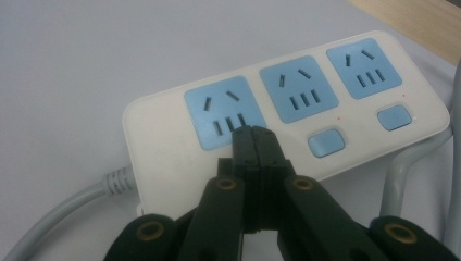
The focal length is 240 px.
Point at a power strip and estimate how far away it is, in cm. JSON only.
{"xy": [345, 100], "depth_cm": 12.6}
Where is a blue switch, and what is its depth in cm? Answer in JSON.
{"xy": [325, 143], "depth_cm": 11.7}
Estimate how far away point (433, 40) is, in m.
0.204
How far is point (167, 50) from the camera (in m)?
0.169
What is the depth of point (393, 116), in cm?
12.4
